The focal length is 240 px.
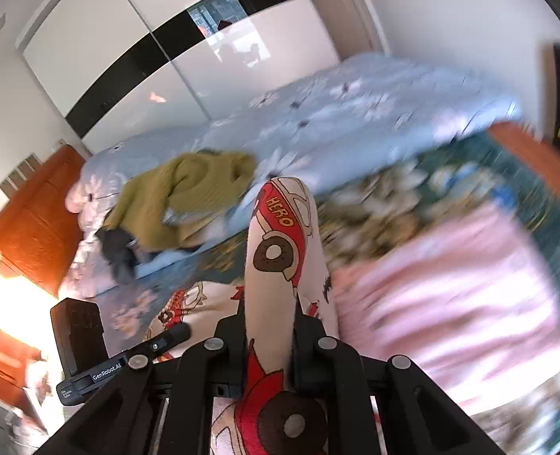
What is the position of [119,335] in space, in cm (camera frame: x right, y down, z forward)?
(-45.3, 30.6, 52.8)

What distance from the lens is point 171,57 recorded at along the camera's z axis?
1258mm

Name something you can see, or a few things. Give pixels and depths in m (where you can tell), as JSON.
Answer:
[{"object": "olive-green knit sweater", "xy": [188, 196], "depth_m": 0.498}, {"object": "orange wooden headboard", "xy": [29, 220]}, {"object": "light-blue floral duvet", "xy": [346, 113], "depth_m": 0.633}, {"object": "pink cloth", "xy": [465, 299], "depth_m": 0.204}]

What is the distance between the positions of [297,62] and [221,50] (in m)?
0.53

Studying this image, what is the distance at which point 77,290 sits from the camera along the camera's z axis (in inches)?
28.04

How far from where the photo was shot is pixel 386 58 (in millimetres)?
921

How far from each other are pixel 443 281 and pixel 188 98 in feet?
5.97

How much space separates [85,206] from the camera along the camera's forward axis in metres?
1.02

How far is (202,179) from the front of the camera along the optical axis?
1.687 ft

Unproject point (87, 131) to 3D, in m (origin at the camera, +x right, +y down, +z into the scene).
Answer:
(-1.607, -0.838, 1.459)

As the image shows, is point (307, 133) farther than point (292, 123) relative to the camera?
No

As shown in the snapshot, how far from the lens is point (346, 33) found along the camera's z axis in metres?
2.28

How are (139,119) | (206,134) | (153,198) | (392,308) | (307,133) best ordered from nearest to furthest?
1. (392,308)
2. (153,198)
3. (307,133)
4. (206,134)
5. (139,119)

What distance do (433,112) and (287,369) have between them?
0.63 metres

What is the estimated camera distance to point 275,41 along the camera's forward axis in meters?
1.30

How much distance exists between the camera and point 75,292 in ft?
2.35

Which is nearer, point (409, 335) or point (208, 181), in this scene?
point (409, 335)

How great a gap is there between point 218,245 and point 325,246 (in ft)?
0.91
